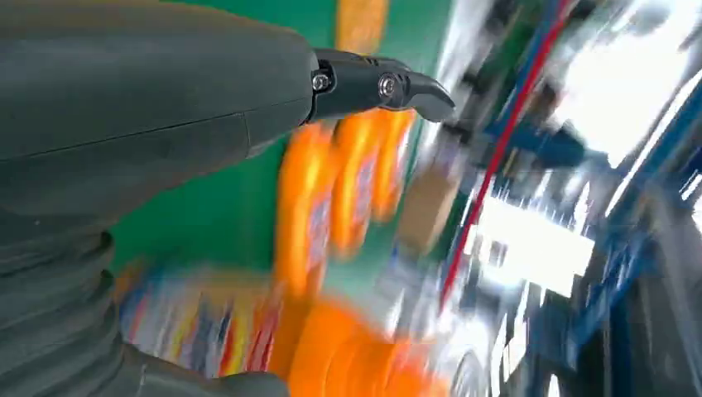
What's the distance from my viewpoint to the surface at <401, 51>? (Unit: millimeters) 635 mm
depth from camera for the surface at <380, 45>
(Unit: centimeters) 56.1 cm
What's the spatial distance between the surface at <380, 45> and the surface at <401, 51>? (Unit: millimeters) 89 mm
